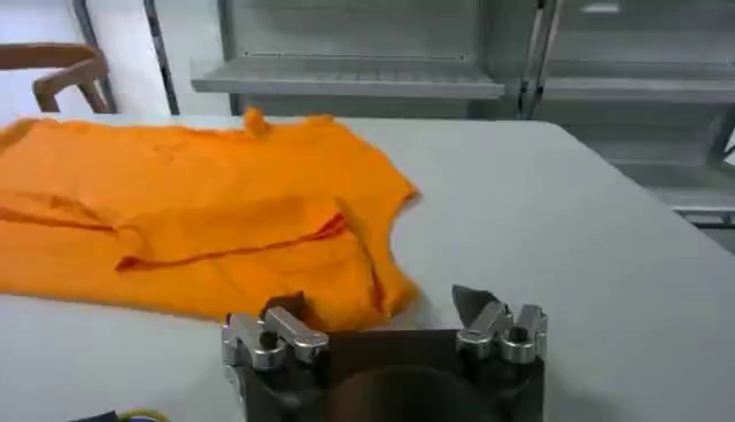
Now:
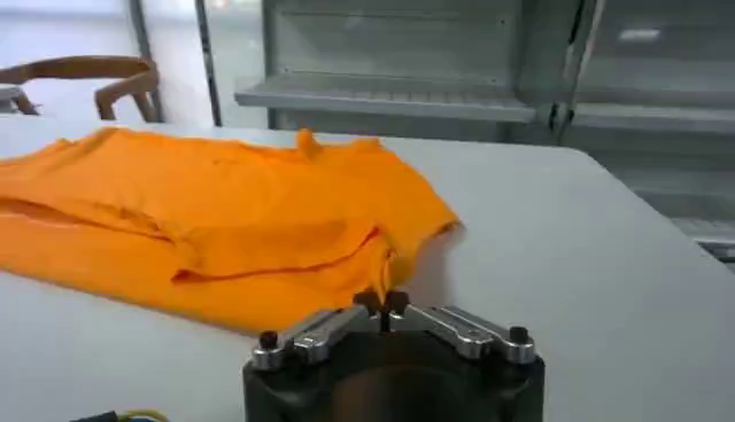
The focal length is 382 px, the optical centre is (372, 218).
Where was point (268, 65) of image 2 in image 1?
[227, 49]
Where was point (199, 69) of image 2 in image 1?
[150, 54]
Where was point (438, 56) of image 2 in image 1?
[404, 34]
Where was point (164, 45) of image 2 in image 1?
[110, 29]
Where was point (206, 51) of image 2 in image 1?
[156, 34]
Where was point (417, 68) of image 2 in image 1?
[383, 47]
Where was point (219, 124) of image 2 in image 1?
[177, 112]
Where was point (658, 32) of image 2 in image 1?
[619, 6]
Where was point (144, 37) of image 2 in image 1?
[87, 21]
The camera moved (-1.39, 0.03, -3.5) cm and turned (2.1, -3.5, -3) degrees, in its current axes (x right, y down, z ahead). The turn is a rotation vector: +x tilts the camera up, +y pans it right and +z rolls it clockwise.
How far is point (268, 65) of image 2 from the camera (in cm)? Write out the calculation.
In image 1: (227, 49)
Lens distortion: small
Corrected for the turn = (227, 49) rotated by (-2.1, 3.5, 3) degrees = (263, 62)
Shift in x = 263 - 268 = -5 px, too small to triangulate
Depth ≈ 147.0 cm
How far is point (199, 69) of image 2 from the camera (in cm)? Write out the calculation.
In image 1: (150, 54)
Lens distortion: small
Corrected for the turn = (150, 54) rotated by (-2.1, 3.5, 3) degrees = (191, 65)
Shift in x = 191 - 199 = -8 px, too small to triangulate
Depth ≈ 174.1 cm
